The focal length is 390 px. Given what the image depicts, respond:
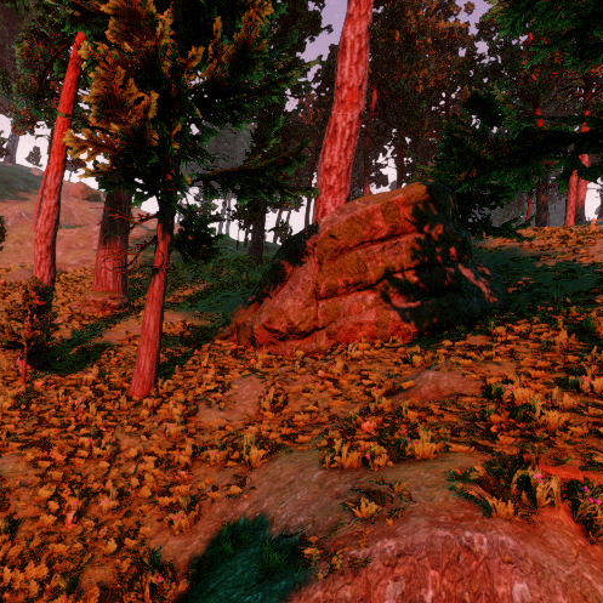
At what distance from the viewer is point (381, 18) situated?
37.3 meters

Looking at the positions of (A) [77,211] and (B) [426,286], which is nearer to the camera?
(B) [426,286]

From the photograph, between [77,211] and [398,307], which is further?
[77,211]

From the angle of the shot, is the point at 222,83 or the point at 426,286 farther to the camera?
the point at 426,286

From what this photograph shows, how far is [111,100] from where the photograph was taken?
8669 mm

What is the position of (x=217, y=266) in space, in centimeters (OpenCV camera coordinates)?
(-729, -307, 3309)

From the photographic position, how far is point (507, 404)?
7.06m

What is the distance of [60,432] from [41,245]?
331 inches

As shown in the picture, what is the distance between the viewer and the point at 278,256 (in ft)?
49.5

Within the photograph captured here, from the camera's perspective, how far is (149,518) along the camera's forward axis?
243 inches

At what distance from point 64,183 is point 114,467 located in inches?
3256

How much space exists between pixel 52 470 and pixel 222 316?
15.1 meters

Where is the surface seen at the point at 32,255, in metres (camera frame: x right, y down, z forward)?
(-29.48, -5.06, 40.63)

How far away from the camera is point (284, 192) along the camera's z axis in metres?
12.0

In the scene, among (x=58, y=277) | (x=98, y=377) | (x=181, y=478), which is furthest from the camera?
(x=58, y=277)

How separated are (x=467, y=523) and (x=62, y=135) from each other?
1787 centimetres

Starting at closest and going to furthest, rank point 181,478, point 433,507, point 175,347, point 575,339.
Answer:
point 433,507 < point 181,478 < point 575,339 < point 175,347

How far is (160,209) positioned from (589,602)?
38.2ft

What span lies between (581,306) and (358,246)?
706 cm

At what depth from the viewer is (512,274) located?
1693 centimetres

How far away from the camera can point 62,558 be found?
559 centimetres

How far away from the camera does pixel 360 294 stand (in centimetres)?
1342

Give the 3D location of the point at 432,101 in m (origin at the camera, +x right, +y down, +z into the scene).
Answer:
(16.71, -25.77, 50.35)
